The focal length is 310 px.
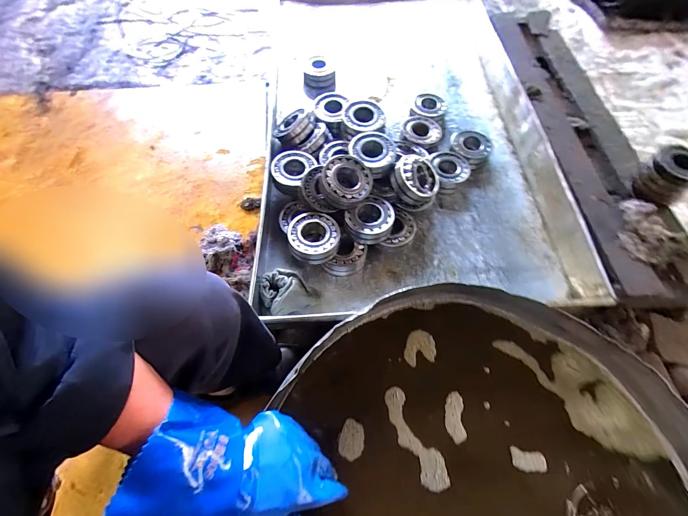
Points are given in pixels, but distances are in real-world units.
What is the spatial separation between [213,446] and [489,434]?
0.364m

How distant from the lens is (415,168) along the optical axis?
706 millimetres

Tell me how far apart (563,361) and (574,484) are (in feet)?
0.515

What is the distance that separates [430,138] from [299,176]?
376 mm

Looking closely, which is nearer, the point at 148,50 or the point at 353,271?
the point at 353,271

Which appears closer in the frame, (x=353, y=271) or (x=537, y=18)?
(x=353, y=271)

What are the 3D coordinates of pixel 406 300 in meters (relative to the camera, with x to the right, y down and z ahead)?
(0.099, 0.067, 0.496)

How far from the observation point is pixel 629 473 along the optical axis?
411mm

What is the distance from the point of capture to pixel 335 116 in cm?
82.8

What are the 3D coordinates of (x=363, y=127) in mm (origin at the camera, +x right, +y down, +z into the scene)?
(47, -318, 768)

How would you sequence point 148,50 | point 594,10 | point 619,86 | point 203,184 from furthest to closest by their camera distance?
point 148,50
point 594,10
point 619,86
point 203,184

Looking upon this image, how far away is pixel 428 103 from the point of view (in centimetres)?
88.5

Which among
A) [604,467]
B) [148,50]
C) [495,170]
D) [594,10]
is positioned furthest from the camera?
[148,50]

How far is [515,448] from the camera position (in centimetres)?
42.8

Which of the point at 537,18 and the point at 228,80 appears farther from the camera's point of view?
the point at 228,80

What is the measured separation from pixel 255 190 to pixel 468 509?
2.909ft

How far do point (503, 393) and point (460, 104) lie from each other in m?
0.817

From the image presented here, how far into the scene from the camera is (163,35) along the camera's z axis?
162.3 cm

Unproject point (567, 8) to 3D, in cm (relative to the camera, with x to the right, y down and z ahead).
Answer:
(86.1, -96.1, 120.8)

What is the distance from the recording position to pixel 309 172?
2.299 ft

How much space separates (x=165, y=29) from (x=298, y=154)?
1.447 metres

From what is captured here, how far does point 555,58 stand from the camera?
0.982 meters

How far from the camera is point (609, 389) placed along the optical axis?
0.458m
